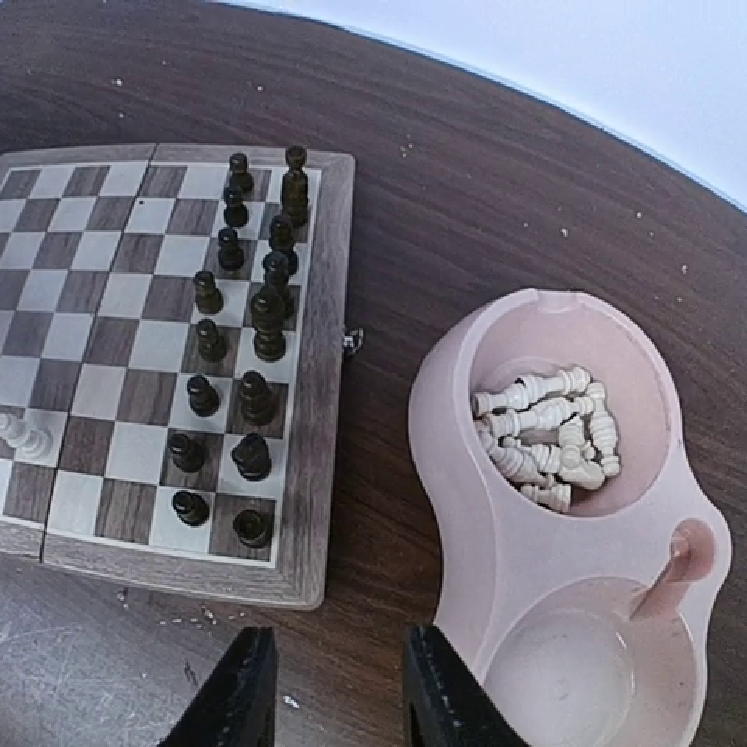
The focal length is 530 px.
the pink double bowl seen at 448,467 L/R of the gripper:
Right
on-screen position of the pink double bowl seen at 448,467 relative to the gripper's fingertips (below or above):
Above
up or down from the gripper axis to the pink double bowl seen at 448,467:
Down
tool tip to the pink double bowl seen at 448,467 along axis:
5.9 inches
